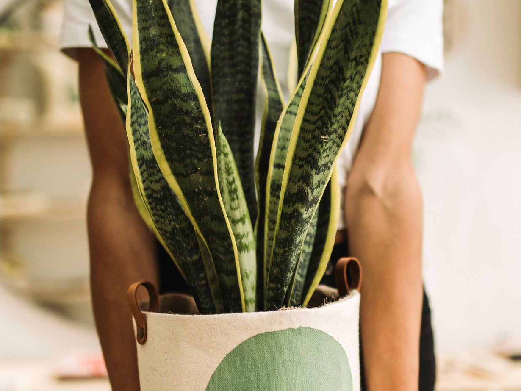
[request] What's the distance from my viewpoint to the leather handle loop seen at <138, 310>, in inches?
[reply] approximately 33.2 inches
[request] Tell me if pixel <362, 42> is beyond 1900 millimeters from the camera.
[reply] no
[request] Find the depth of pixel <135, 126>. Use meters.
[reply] approximately 0.826 meters
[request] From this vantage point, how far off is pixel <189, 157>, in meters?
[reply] approximately 0.811 meters
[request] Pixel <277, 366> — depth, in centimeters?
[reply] approximately 79.7 centimeters
